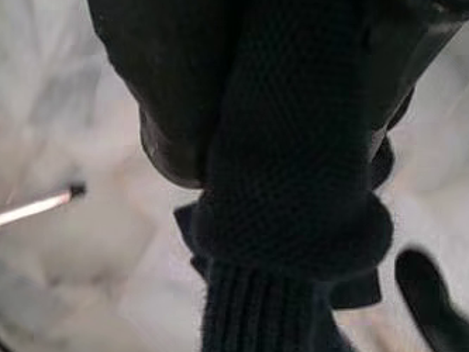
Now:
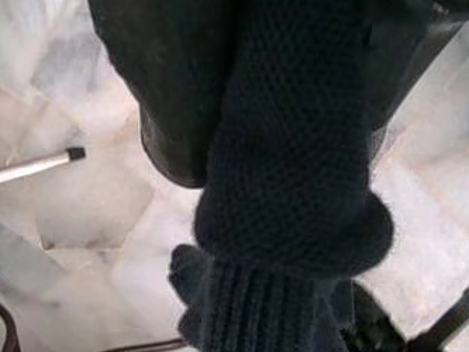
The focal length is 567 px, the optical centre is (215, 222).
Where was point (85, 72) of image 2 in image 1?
[83, 108]
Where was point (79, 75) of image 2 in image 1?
[77, 111]
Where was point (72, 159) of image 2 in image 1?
[73, 195]
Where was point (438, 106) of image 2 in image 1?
[443, 129]
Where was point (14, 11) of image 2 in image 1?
[10, 51]
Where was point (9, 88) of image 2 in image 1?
[7, 126]
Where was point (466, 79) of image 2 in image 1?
out of view
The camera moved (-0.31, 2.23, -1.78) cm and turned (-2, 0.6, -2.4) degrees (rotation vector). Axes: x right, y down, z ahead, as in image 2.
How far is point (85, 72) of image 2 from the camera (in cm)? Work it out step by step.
Match in image 1: (83, 108)
Lens distortion: small
Without the rotation = (83, 108) rotated by (2, -0.6, 2.4) degrees = (81, 81)
Shift in y = 81 - 72 = 9 px, too small to triangulate
Depth ~ 98.2 cm
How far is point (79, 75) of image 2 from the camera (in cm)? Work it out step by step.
Match in image 1: (77, 111)
Lens distortion: small
Without the rotation = (77, 111) rotated by (2, -0.6, 2.4) degrees = (75, 84)
Shift in y = 84 - 75 = 9 px, too small to triangulate
Depth ~ 98.7 cm
